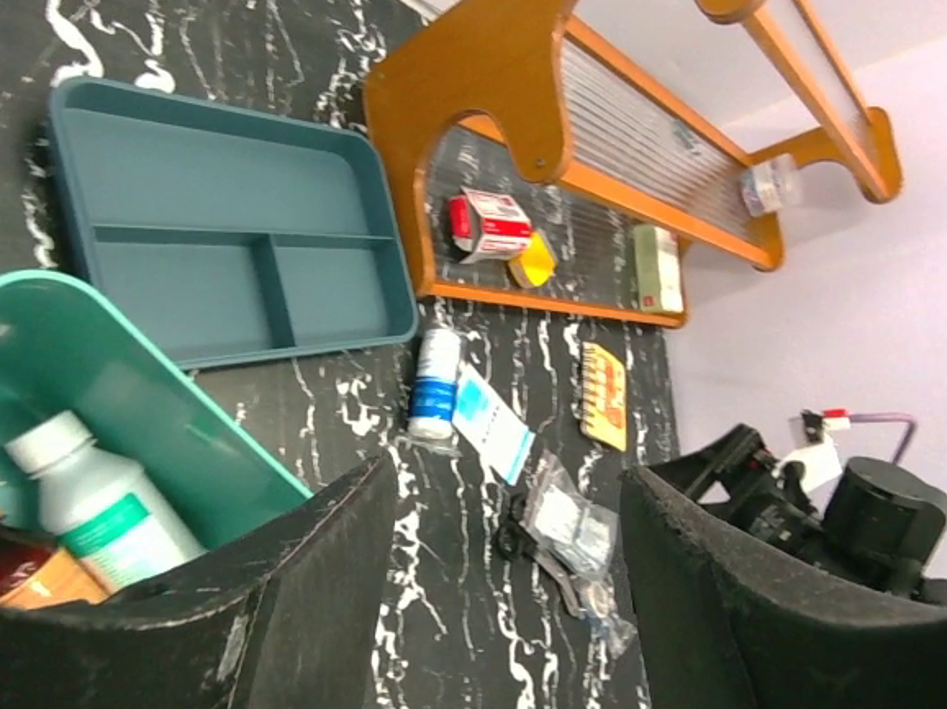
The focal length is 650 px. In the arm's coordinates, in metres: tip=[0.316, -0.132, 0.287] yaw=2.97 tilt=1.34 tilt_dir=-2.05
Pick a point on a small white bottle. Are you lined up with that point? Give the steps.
Small white bottle: at (104, 510)
Going straight down, the gripper lands at: (105, 531)
Gap right in the image ~ -0.002 m
Gap up in the image ~ 0.010 m
Image right, in the arm's axes = (cos(yaw), sin(yaw)) = (cos(2.97), sin(2.97)) = (-0.985, 0.171)
Image up, in the arm's axes = (-sin(yaw), cos(yaw)) = (-0.171, -0.985)
Move = gap right * image right + gap up * image up = -0.002 * (-0.985, 0.171) + 0.010 * (-0.171, -0.985) = (0.000, -0.010) m
New position = tip + move = (0.316, -0.132) + (0.000, -0.010) = (0.316, -0.142) m
Length of the move = sqrt(0.000**2 + (-0.010)**2) = 0.010 m
Lined up (within 0.02 m)? 0.010 < 0.02, so yes
